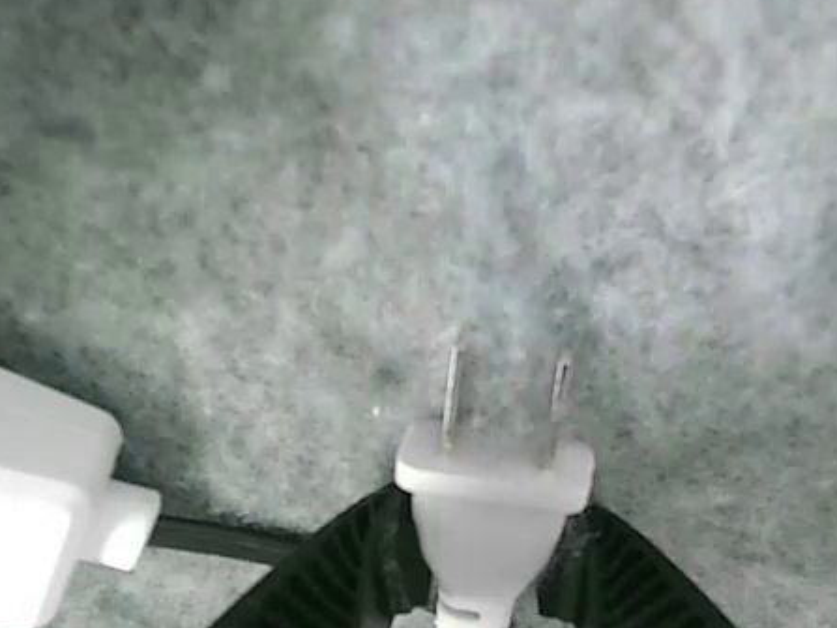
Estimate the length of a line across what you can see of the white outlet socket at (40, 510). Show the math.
Physical span ≈ 3.2 cm
Edge pixels: (40, 385), (40, 627)
Span in pixels = 627 - 385 = 242 px
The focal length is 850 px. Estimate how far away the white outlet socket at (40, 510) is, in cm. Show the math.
Distance from the camera = focal length * physical span / span in pixels = 850 * 3.2 / 242 = 11.2 cm
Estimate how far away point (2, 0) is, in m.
0.096
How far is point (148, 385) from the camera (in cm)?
12.0
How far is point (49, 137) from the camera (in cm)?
10.3
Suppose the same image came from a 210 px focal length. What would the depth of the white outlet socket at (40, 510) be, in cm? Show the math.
Distance from the camera = focal length * physical span / span in pixels = 210 * 3.2 / 242 = 2.8 cm
